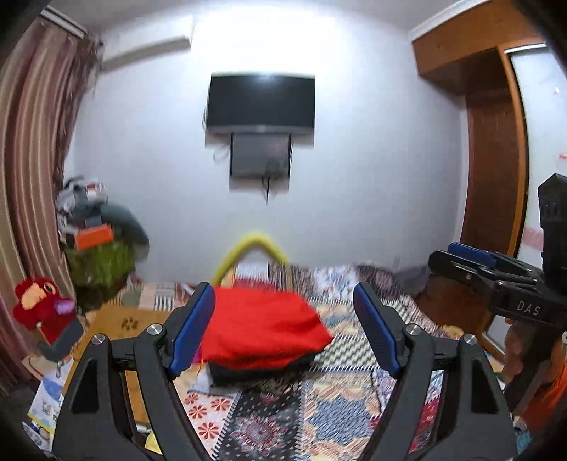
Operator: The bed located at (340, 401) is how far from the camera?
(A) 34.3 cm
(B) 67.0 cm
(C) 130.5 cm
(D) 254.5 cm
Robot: A
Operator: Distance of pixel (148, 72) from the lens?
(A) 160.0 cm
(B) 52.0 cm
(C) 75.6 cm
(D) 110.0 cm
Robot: D
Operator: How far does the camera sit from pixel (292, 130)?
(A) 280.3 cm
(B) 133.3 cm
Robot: B
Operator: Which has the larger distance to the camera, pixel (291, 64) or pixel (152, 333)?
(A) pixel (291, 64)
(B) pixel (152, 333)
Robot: A
